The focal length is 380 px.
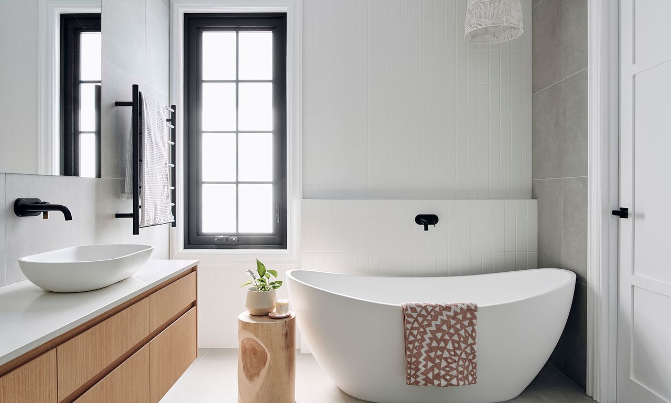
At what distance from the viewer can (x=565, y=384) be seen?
2.28 metres

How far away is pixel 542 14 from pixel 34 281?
3.12 meters

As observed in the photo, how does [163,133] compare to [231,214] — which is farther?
[231,214]

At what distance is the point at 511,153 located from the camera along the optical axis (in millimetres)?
2756

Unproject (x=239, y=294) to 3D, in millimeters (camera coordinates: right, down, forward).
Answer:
(-685, 659, 2742)

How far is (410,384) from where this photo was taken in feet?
6.18

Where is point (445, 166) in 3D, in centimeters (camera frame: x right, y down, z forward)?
(78, -25, 275)

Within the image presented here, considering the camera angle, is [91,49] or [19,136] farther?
[91,49]

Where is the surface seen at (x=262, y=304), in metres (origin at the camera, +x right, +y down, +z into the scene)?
(-0.40, 0.56, 2.08)

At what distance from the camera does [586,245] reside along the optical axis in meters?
2.17

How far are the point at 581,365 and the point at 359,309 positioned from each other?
141 cm

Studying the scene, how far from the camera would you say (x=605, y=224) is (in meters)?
2.05

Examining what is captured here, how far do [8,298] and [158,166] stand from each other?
1.14 metres

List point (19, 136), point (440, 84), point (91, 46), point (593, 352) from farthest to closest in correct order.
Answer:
1. point (440, 84)
2. point (593, 352)
3. point (91, 46)
4. point (19, 136)

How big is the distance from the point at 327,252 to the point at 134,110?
1.44 meters

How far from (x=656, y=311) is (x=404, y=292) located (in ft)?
4.20

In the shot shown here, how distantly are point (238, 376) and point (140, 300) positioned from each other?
2.86ft

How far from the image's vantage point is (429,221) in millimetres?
2600

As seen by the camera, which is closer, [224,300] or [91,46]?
[91,46]

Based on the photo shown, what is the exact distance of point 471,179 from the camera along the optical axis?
108 inches

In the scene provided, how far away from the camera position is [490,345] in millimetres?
1921

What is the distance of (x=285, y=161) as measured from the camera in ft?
9.35

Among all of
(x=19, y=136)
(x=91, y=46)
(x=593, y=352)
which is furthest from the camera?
(x=593, y=352)
